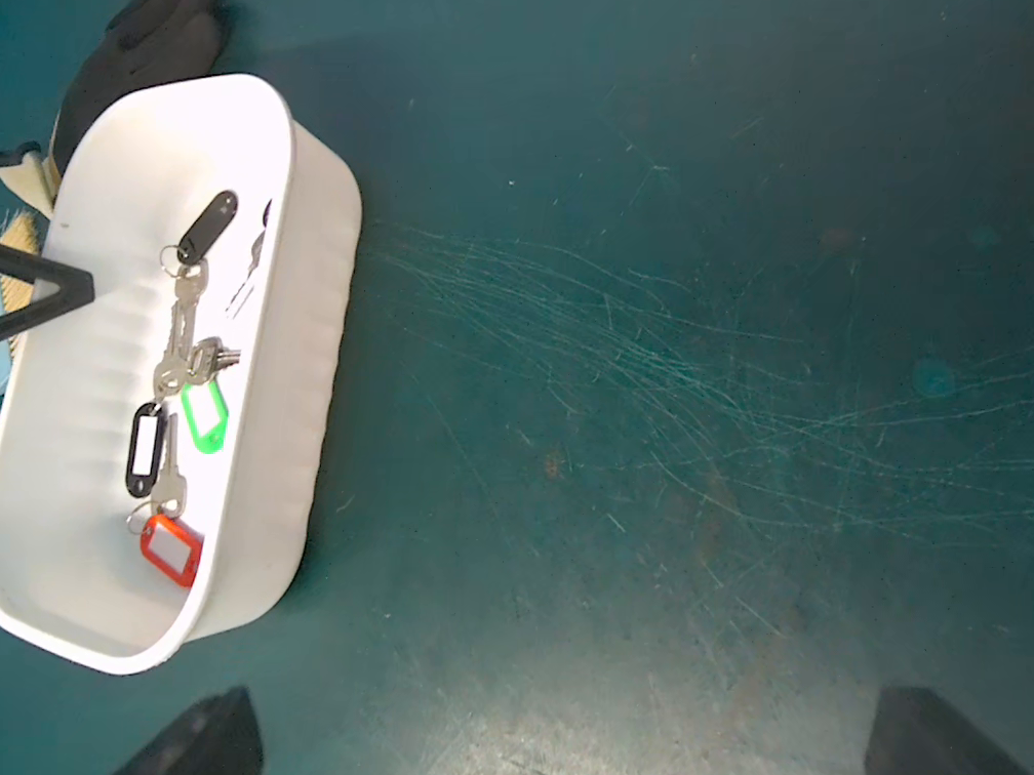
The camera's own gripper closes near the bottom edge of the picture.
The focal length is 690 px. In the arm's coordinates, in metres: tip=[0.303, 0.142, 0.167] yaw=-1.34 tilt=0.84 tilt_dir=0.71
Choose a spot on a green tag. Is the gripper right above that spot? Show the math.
Green tag: at (204, 407)
Going straight down, the gripper lands at: (784, 641)
Error right in the picture ≈ -0.297 m
Error up in the picture ≈ 0.097 m
Picture right, in the arm's axes = (cos(yaw), sin(yaw)) = (cos(-1.34), sin(-1.34)) = (0.229, -0.973)
Picture up, in the arm's axes = (-sin(yaw), cos(yaw)) = (0.973, 0.229)
Move = error right × picture right + error up × picture up = -0.297 × (0.229, -0.973) + 0.097 × (0.973, 0.229) = (0.026, 0.311) m
Goal = tip + move = (0.303, 0.142) + (0.026, 0.311) = (0.329, 0.453) m
Distance to move = √(0.026² + 0.311²) = 0.312 m
Lined up (within 0.02 m)? 0.312 ≥ 0.02, so no
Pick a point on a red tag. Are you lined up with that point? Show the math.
Red tag: at (170, 544)
Going straight down, the gripper lands at: (784, 641)
Error right in the picture ≈ -0.308 m
Error up in the picture ≈ 0.029 m
Picture right, in the arm's axes = (cos(yaw), sin(yaw)) = (cos(-1.34), sin(-1.34)) = (0.229, -0.973)
Picture up, in the arm's axes = (-sin(yaw), cos(yaw)) = (0.973, 0.229)
Move = error right × picture right + error up × picture up = -0.308 × (0.229, -0.973) + 0.029 × (0.973, 0.229) = (-0.042, 0.306) m
Goal = tip + move = (0.303, 0.142) + (-0.042, 0.306) = (0.261, 0.448) m
Distance to move = √((-0.042)² + 0.306²) = 0.309 m
Lined up (within 0.02 m)? 0.309 ≥ 0.02, so no
